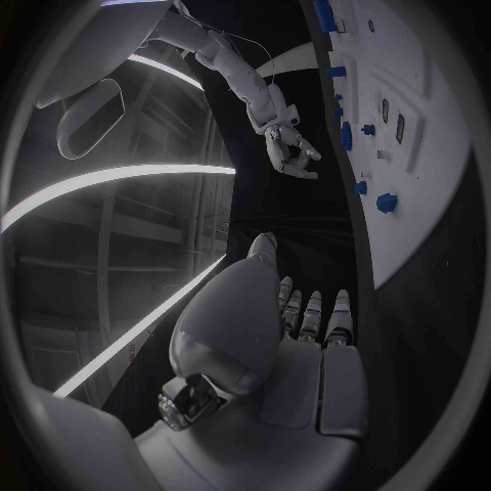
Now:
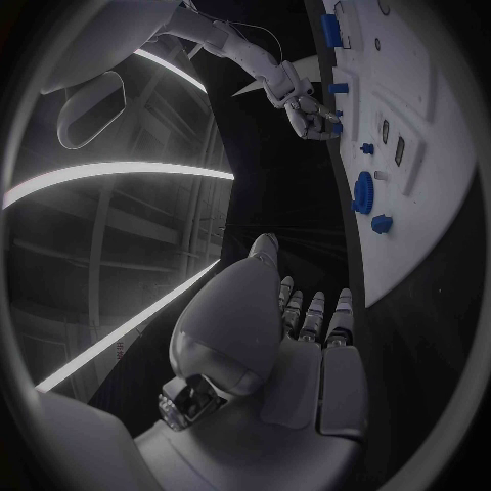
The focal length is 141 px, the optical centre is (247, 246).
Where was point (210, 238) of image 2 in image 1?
[215, 235]
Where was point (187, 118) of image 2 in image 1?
[185, 117]
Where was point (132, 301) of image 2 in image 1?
[141, 303]
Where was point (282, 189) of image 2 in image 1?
[285, 179]
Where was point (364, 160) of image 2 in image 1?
[366, 141]
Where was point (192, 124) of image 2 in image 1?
[191, 122]
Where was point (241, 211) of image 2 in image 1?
[245, 204]
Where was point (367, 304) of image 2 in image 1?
[376, 286]
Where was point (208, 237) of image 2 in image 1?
[213, 234]
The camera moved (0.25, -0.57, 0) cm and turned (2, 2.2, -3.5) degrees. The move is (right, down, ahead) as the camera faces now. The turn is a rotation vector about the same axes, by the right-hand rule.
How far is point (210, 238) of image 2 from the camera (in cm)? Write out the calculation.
Match in image 1: (215, 235)
Lens distortion: small
With the camera's turn undone = (215, 235) rotated by (-2, -2.2, 3.5) degrees = (210, 238)
Disparity in x = 210 − 210 = 0 px, too small to triangulate
Depth by eye ≈ 251.0 cm
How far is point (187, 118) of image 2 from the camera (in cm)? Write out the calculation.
Match in image 1: (185, 117)
Lens distortion: too large to triangulate
Depth by eye ≈ 245.1 cm
